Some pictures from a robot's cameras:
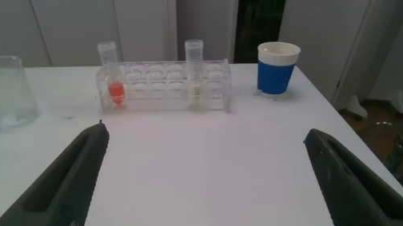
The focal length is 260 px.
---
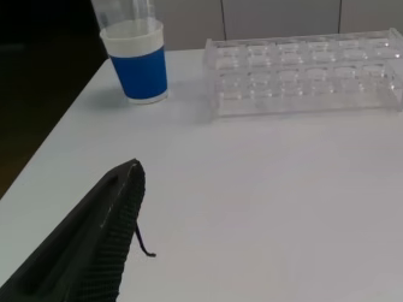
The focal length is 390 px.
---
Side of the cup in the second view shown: left.
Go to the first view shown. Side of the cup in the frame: right.
